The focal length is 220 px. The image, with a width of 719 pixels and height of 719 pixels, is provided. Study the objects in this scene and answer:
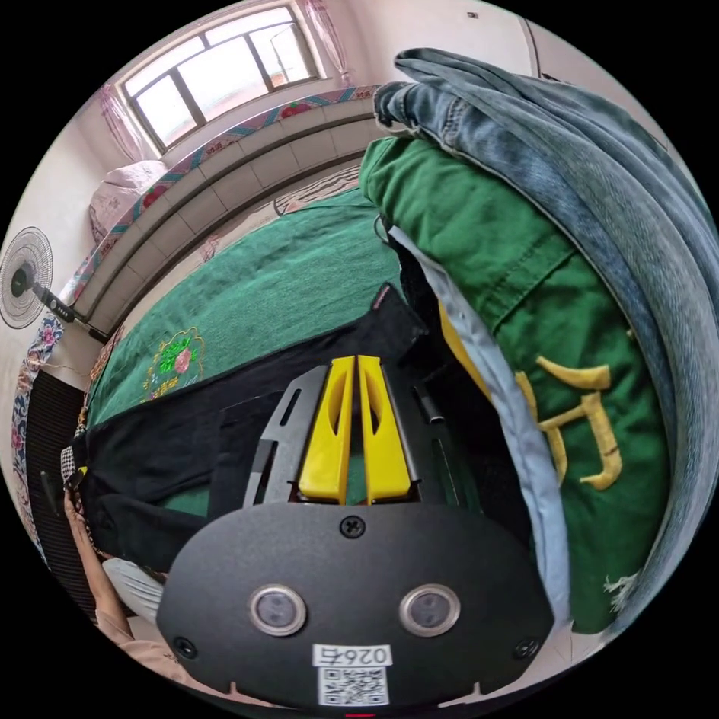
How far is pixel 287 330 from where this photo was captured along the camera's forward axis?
16.30 inches

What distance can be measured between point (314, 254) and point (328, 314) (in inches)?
8.03

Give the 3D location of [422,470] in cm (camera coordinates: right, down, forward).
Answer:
(2.0, 3.6, 6.3)

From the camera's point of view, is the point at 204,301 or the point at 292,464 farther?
the point at 204,301

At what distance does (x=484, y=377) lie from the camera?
5.19 inches

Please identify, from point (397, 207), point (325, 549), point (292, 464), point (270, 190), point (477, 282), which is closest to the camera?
point (325, 549)

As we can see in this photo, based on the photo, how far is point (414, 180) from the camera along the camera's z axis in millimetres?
131

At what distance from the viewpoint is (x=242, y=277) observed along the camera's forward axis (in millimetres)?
537

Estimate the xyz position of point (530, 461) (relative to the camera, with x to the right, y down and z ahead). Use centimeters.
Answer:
(10.6, 6.2, 9.9)

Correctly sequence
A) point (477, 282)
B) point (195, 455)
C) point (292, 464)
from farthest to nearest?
point (195, 455), point (477, 282), point (292, 464)

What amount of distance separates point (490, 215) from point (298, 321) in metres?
0.380

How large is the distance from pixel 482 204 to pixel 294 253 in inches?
21.00

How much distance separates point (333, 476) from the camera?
63 millimetres

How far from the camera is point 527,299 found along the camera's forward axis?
0.272ft

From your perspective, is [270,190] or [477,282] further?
[270,190]

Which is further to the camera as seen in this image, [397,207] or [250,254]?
[250,254]

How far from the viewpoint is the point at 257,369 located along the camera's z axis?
38.8cm

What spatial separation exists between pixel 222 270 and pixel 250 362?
1.309 feet

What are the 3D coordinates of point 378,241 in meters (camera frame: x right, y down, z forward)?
(0.044, -0.281, 0.472)

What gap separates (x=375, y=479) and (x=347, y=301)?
0.387 meters

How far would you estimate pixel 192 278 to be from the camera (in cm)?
60.6

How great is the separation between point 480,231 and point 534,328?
61 millimetres

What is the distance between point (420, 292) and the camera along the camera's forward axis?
24.7cm
